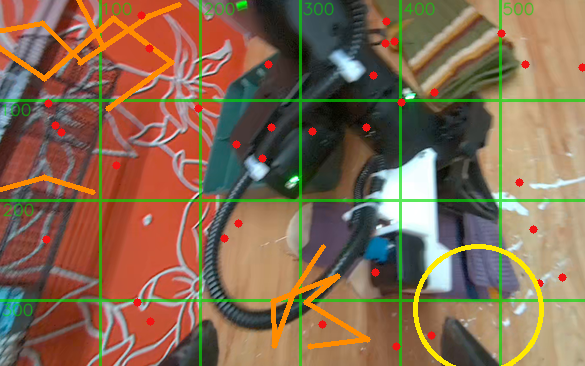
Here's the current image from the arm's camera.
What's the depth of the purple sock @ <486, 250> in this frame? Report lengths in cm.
23.6 centimetres.
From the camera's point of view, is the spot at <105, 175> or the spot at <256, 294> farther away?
The spot at <105, 175>.
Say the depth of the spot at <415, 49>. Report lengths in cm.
35.6 centimetres.
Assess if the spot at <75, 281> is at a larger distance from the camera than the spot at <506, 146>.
Yes.
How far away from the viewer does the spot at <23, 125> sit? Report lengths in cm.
53.9 centimetres.
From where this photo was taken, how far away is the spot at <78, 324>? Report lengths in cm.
55.7 centimetres.
